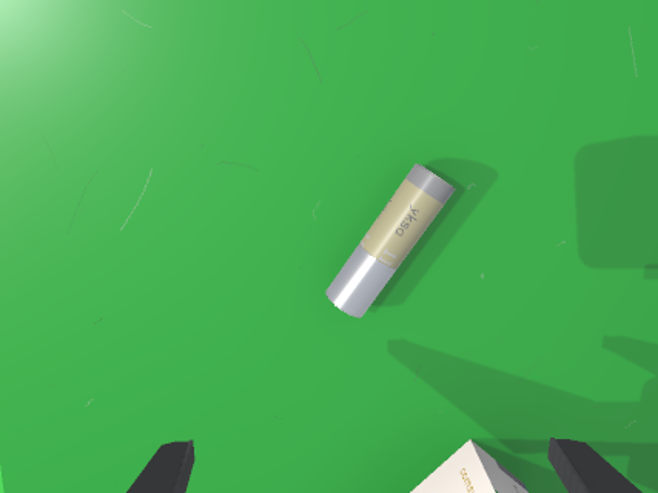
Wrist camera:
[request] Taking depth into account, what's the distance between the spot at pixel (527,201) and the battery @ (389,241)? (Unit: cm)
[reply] 4.9
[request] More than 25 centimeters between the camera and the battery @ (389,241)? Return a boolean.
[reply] false
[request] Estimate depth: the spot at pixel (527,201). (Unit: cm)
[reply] 19.7
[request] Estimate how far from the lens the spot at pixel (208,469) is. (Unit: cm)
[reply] 21.9
